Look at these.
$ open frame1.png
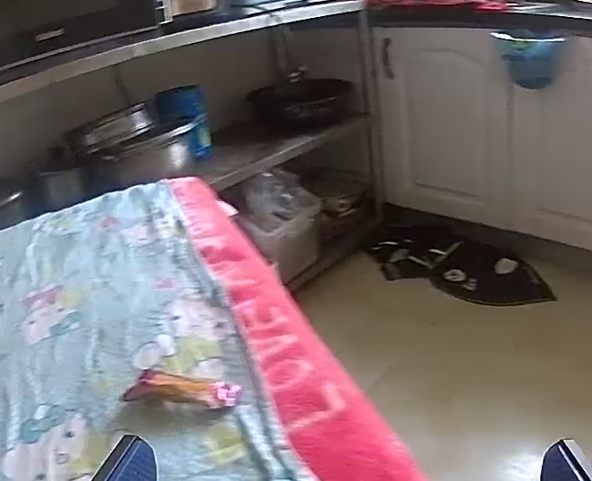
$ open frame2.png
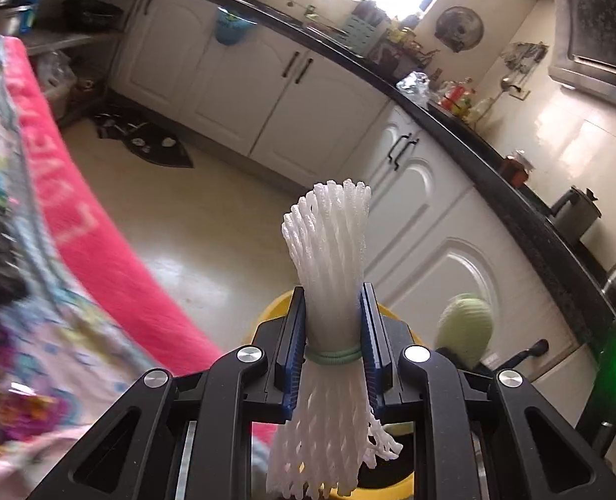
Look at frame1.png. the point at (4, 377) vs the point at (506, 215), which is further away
the point at (506, 215)
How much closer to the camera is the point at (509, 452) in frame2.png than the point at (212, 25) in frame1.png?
111.3 cm
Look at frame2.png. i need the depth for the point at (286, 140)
135.3 cm
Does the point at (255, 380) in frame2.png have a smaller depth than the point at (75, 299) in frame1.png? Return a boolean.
true
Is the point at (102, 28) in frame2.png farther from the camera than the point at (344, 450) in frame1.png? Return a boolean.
true
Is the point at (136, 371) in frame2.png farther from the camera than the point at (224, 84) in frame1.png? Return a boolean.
false
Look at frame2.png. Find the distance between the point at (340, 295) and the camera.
11.0 cm
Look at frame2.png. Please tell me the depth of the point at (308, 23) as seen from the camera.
129.8 cm
